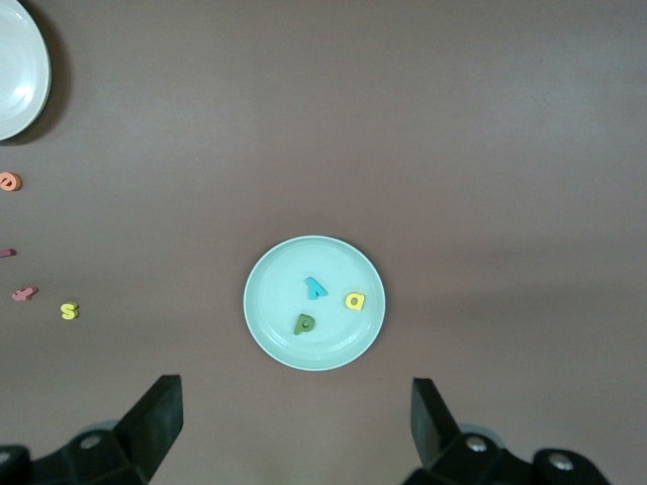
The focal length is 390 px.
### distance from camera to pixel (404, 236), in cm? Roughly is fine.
around 55 centimeters

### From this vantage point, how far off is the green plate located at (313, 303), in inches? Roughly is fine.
around 22 inches

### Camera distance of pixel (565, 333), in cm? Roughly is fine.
around 57 centimeters

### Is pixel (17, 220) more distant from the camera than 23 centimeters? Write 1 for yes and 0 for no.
1

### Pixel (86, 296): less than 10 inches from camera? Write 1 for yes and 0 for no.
0

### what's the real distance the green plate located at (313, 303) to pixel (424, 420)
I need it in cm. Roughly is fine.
around 44 centimeters

